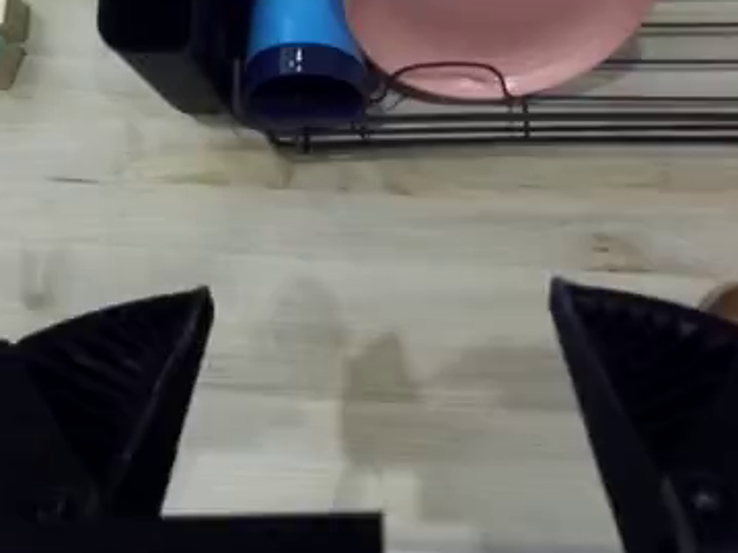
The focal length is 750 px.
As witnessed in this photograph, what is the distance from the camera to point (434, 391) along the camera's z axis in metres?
0.484

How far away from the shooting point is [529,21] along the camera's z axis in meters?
0.454

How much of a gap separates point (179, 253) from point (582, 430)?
11.23 inches

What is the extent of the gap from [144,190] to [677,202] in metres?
0.360

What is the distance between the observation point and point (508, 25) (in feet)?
1.500

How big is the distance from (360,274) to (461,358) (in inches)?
3.36

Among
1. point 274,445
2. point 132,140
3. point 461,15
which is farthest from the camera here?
point 132,140

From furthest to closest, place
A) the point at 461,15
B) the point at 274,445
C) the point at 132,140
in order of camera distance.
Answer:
the point at 132,140
the point at 274,445
the point at 461,15

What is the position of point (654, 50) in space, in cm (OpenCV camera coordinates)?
(20.1, -16.0, 52.1)

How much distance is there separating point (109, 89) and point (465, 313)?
29.4cm

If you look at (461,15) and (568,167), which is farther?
(568,167)

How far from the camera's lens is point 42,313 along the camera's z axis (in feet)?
1.647

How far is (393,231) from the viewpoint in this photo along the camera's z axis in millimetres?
503

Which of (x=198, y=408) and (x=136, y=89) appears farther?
(x=136, y=89)

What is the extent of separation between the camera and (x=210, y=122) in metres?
0.521

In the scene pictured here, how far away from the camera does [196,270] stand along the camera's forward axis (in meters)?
0.503

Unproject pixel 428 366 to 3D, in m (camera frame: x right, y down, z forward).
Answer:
(0.038, 0.058, 0.487)

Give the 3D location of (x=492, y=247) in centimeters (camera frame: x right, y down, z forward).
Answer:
(8.2, -1.9, 49.9)

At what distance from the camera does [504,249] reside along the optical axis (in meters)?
0.499

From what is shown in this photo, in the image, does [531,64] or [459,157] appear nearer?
[531,64]

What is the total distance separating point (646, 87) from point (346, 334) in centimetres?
26.9

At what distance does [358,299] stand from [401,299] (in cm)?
2.8

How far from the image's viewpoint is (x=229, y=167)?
20.26 inches
